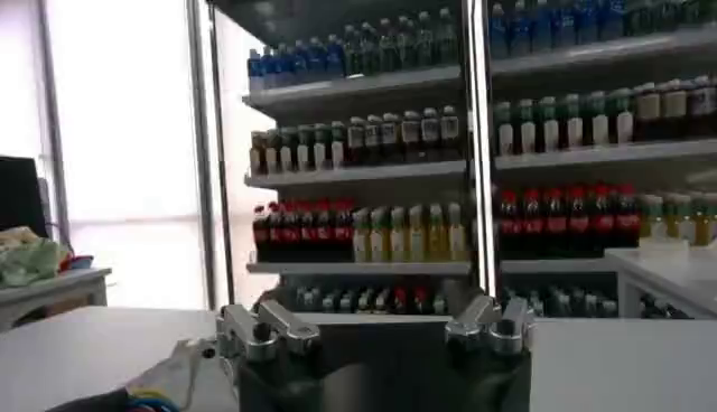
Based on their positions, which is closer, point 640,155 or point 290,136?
point 640,155

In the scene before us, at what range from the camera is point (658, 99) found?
118.1cm

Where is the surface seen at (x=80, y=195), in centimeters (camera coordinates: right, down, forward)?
(-202.7, -12.7, 263.4)

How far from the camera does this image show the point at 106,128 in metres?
2.537

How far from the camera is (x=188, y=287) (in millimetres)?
2401

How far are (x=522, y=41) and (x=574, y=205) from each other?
0.602m

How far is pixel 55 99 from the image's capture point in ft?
8.720

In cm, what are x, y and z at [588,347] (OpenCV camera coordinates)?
(28.3, 16.9, 46.1)

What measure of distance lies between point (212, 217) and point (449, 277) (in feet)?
5.040

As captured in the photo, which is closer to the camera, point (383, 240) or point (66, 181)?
point (383, 240)

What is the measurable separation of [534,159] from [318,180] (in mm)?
790

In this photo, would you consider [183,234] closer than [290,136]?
No

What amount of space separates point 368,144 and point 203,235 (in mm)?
1384

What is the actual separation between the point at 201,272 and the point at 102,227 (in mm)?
873

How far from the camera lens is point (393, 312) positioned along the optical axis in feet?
4.547

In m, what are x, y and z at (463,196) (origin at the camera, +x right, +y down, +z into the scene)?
(0.447, -0.074, 1.650)

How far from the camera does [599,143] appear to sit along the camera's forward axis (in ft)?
4.059

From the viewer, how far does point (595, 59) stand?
1.221 m

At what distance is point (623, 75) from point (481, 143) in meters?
0.682

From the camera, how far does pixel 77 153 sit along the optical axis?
262.4cm

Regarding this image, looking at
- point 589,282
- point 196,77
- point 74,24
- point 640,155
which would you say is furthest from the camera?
point 74,24

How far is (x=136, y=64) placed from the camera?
244.6 cm

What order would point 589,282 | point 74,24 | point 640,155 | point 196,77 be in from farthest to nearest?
point 74,24 > point 196,77 > point 589,282 > point 640,155
